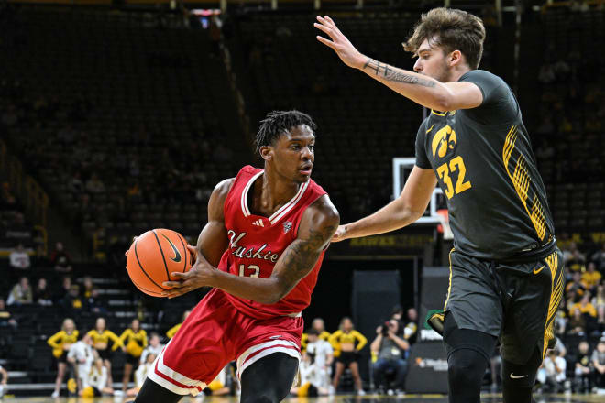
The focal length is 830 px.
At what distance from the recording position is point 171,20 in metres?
28.2

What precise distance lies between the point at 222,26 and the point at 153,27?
9.01 feet

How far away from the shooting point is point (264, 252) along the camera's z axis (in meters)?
4.46

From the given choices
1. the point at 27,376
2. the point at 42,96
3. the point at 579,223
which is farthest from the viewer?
the point at 42,96

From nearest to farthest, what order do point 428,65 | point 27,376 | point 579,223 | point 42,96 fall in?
point 428,65 < point 27,376 < point 579,223 < point 42,96

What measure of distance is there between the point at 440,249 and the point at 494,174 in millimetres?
11478

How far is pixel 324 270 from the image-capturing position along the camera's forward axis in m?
21.8

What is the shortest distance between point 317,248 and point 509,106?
4.06ft

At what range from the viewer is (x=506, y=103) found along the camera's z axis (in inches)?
151

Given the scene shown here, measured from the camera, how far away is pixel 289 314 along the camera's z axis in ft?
15.2

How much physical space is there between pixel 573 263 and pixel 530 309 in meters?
15.3

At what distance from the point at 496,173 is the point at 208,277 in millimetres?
1459

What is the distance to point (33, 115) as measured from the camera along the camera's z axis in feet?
77.0

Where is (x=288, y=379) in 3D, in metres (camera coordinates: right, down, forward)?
(-0.07, 0.92, 4.29)

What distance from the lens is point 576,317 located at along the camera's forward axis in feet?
52.1

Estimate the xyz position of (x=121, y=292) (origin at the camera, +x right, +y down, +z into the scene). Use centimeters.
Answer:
(-430, 217, 1966)

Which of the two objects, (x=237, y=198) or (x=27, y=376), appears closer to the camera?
(x=237, y=198)

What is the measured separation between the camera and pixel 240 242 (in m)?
4.51

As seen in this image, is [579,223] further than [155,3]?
No

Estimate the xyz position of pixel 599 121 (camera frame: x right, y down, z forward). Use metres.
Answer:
(8.40, -2.27, 23.36)

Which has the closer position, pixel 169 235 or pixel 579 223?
pixel 169 235

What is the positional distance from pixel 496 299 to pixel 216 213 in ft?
5.32

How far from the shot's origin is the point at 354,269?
71.4 ft
